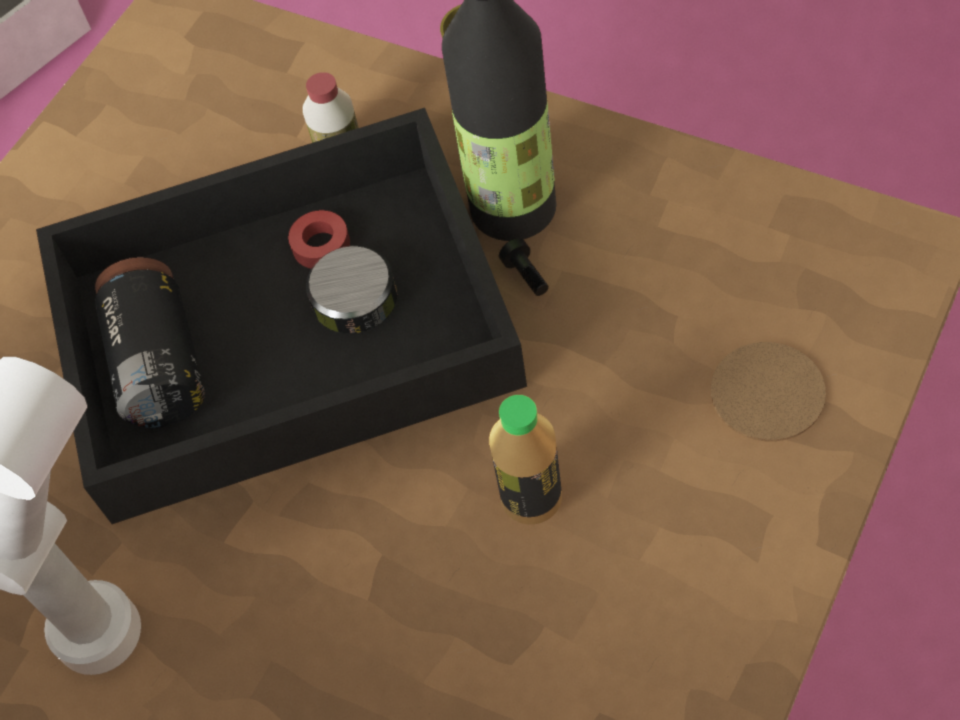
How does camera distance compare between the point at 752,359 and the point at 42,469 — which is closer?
the point at 42,469

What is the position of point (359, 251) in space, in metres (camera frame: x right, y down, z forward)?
(-0.117, -0.105, 1.355)

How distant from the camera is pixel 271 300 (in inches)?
54.26

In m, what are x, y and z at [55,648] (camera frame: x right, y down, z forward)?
(-0.357, 0.243, 1.173)

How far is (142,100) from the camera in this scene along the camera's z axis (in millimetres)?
1542

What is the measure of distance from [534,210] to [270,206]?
0.899ft

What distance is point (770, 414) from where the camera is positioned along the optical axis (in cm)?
125.5

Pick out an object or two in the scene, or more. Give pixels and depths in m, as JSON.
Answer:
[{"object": "bottle", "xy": [525, 462], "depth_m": 1.132}]

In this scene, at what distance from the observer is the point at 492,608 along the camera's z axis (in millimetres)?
1189

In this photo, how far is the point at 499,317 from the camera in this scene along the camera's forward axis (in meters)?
1.254

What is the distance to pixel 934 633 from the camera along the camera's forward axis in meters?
2.017

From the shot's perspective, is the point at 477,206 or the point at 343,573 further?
the point at 477,206

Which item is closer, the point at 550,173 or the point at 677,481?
the point at 677,481

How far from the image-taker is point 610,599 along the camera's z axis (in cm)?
118.3

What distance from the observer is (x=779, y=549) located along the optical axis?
46.89 inches

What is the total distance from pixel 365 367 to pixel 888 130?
1.507 meters

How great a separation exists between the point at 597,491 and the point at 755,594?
0.164 metres

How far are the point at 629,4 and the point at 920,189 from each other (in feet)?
2.262
